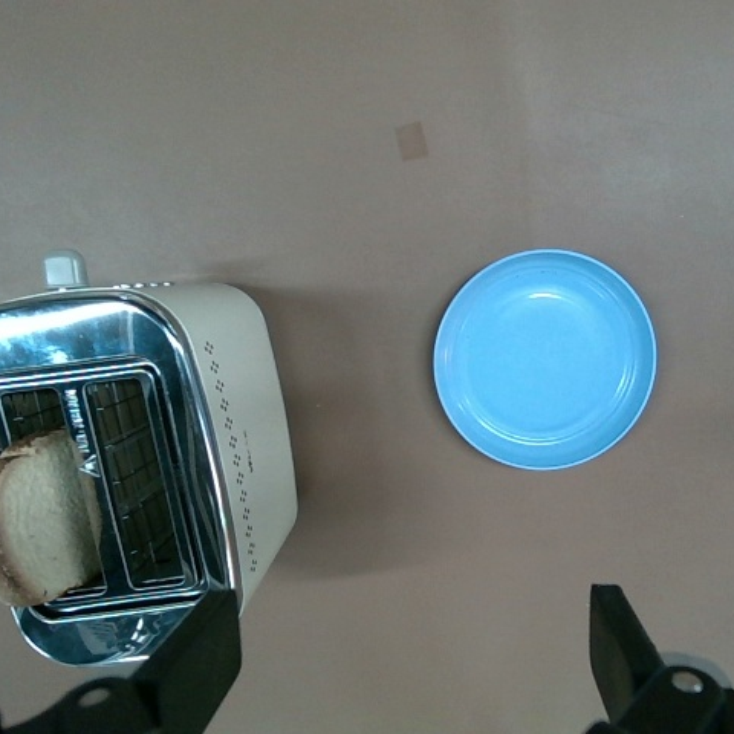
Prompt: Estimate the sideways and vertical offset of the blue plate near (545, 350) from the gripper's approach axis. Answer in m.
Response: 0.091 to the right, 0.049 up

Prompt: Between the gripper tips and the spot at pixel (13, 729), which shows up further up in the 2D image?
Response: the gripper tips

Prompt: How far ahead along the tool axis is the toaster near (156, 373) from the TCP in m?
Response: 0.202

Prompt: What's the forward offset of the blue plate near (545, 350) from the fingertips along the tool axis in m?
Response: 0.383

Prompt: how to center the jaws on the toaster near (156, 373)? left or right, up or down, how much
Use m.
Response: 0.174 to the left, 0.044 up

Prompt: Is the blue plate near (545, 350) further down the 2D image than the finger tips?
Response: no

